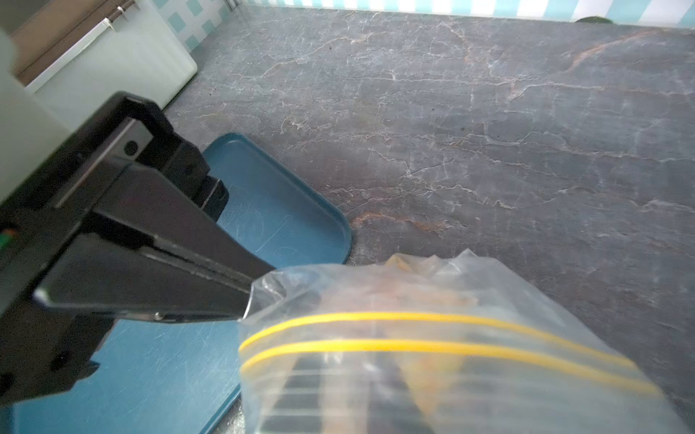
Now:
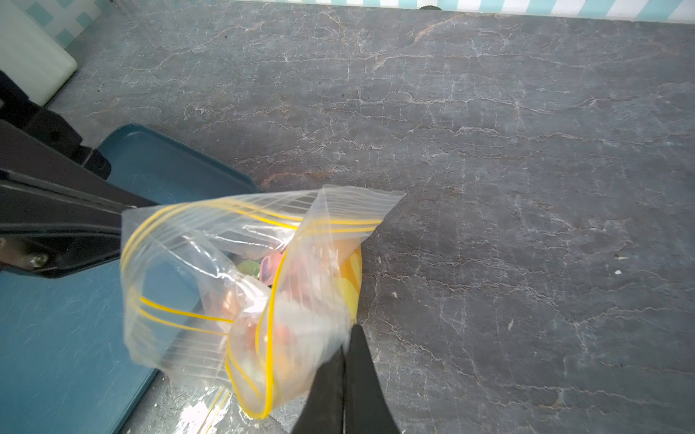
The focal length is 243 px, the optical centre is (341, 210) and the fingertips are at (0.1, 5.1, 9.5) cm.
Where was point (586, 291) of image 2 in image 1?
out of view
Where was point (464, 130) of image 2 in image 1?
[658, 206]
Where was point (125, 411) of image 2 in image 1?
out of view
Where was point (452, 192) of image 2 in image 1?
[633, 300]
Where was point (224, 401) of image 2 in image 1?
out of view
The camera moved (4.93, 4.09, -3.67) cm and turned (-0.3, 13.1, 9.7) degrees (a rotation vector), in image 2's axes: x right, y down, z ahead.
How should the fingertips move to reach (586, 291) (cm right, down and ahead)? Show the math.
In image 1: out of view, so can't triangulate
Depth by eye ≈ 18.4 cm
Right of the camera ≈ 18.6 cm
Down from the camera ≈ 5.8 cm
Offset = (right, down, depth) - fingertips = (18.6, 5.8, 18.4) - (0.1, 5.1, 9.5) = (18.5, 0.7, 8.9) cm
Between the fingers? no
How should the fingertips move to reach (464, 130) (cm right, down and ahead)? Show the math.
In image 1: (658, 206)
Lens distortion: small
Corrected for the turn = (658, 206) rotated by (0.3, -13.1, -9.7) degrees = (537, 168)
Disparity in x = 537 - 464 = 73 px
Pixels from centre = 537 - 341 = 196 px
Depth = (focal length * move right - pixels from centre * move ahead) / disparity = (243 * 4.93 - 196 * (-3.67)) / 73 = (1197.99 - (-719.32)) / 73 = 1917.31 / 73 = 26.3 cm
Right of the camera ≈ 13.3 cm
Down from the camera ≈ -8.0 cm
Offset = (right, down, depth) - fingertips = (13.3, -8.0, 26.3) - (0.1, 5.1, 9.5) = (13.2, -13.1, 16.8) cm
Between the fingers? no
